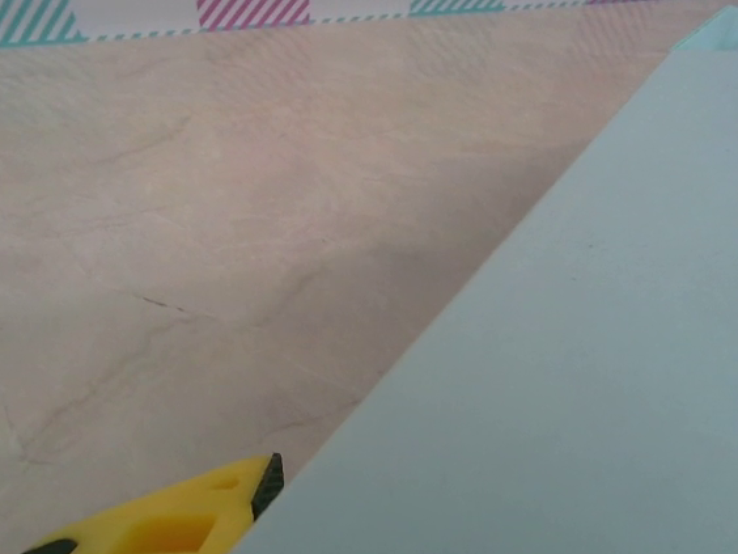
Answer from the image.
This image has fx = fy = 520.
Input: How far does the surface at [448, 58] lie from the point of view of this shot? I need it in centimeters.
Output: Somewhere near 36.6 centimeters.
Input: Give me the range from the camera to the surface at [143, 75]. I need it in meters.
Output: I'd say 0.324 meters.
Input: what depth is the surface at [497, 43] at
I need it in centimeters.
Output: I'd say 38.7 centimeters.
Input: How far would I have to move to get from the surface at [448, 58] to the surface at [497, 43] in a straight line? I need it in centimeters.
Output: About 4.9 centimeters, straight-line.
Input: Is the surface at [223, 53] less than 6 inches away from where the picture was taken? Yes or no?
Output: no
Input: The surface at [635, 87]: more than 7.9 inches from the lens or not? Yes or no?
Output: yes
